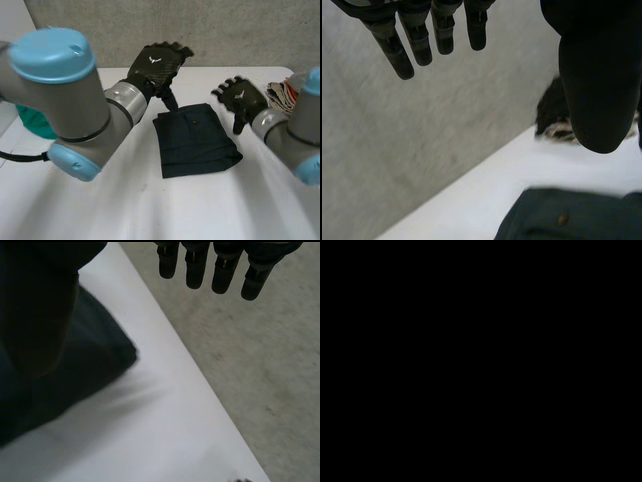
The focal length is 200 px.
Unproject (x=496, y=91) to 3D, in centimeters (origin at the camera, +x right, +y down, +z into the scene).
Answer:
(6.1, -13.1, 84.6)

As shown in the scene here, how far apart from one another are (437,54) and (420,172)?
0.41 m

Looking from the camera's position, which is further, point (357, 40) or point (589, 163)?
point (357, 40)

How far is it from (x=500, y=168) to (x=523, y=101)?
41.0cm

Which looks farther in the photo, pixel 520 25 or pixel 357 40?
pixel 520 25

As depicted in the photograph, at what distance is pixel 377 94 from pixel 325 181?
0.27 meters

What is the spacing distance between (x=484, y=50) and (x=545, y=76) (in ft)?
1.30

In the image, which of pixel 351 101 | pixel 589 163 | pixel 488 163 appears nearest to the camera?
pixel 589 163

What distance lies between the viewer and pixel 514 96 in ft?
2.96

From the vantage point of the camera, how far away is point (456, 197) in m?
0.57

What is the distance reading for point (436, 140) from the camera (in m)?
0.67

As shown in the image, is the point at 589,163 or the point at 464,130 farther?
the point at 464,130

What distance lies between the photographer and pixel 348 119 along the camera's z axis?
0.54 metres

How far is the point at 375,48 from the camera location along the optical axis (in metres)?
0.59

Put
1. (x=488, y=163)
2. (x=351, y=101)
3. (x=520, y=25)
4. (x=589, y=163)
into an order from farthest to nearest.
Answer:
(x=520, y=25) → (x=488, y=163) → (x=351, y=101) → (x=589, y=163)

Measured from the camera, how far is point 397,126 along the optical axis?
60.5 cm

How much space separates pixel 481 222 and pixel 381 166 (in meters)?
0.34

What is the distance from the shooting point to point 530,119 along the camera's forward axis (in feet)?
3.12

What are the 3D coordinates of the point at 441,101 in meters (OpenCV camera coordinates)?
(-0.146, -0.071, 0.696)

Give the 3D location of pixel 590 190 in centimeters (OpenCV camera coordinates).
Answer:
(20.5, 13.1, 37.1)

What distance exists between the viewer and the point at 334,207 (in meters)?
0.50

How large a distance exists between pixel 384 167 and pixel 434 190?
0.586 feet

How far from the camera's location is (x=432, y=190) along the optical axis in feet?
2.13
